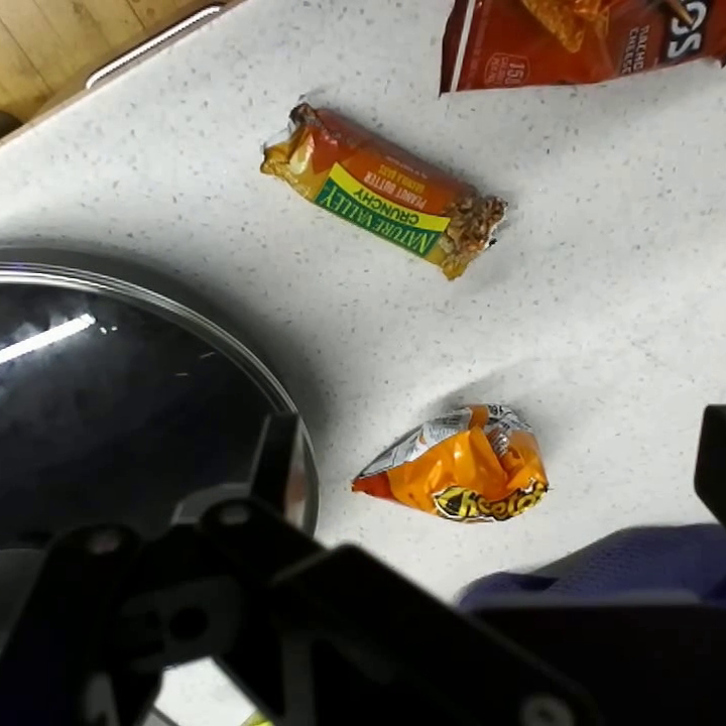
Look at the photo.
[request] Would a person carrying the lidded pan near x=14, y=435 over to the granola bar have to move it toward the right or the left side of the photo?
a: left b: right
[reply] b
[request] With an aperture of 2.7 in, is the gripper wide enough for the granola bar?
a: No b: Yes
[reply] b
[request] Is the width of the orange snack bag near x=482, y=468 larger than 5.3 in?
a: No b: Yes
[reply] a
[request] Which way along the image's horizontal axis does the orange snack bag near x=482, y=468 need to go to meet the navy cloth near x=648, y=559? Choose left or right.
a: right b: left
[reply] a
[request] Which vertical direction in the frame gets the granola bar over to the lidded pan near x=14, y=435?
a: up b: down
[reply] b
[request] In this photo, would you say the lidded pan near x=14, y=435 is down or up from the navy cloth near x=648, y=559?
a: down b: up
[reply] b
